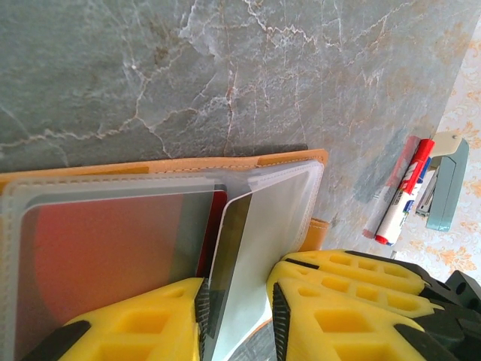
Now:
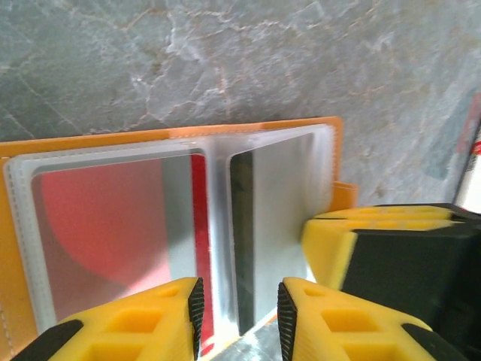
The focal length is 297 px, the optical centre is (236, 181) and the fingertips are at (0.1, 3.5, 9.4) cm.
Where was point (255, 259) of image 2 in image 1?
[226, 298]
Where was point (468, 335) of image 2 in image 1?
out of view
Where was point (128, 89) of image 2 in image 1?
[116, 78]
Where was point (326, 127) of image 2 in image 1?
[318, 165]
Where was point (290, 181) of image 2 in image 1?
[278, 219]
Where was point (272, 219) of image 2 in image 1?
[251, 261]
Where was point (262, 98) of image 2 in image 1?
[267, 116]
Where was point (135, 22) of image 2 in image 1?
out of view
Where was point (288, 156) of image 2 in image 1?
[283, 195]
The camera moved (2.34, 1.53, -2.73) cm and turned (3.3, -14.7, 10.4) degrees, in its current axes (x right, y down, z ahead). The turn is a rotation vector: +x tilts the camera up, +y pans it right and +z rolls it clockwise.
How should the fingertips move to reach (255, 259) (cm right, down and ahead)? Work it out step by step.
Same point in image 1: (226, 298)
Lens distortion: small
Without the rotation = (226, 298) rotated by (-3.3, 14.7, -10.4) degrees = (328, 315)
Parallax in x = 328 − 255 = 73 px
Pixels from centre = 328 − 236 = 92 px
Depth = (focal length × move right − pixels from centre × move ahead) ÷ parallax = (297 × 2.34 − 92 × (-2.73)) ÷ 73 = (694.98 − (-251.16)) ÷ 73 = 946.14 ÷ 73 = 13.0 cm
Right of the camera = (x − centre x) × depth ÷ focal length = (255 − 236) × 13.0 ÷ 297 = 0.8 cm
Down from the camera = (y − centre y) × depth ÷ focal length = (259 − 181) × 13.0 ÷ 297 = 3.4 cm
Offset = (right, down, depth) − fingertips = (0.8, 3.4, 13.0) − (0.1, 3.5, 9.4) = (0.7, -0.1, 3.6) cm
Is that point where the fingertips would close? no
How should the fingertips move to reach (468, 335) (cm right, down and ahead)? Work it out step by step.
Same point in image 1: out of view, so can't triangulate
Estimated depth ≈ 10.1 cm
Right of the camera = (x − centre x) × depth ÷ focal length = (468 − 236) × 10.1 ÷ 297 = 7.9 cm
Down from the camera = (y − centre y) × depth ÷ focal length = (335 − 181) × 10.1 ÷ 297 = 5.2 cm
Offset = (right, down, depth) − fingertips = (7.9, 5.2, 10.1) − (0.1, 3.5, 9.4) = (7.8, 1.7, 0.7) cm
Is that point where the fingertips would close? no
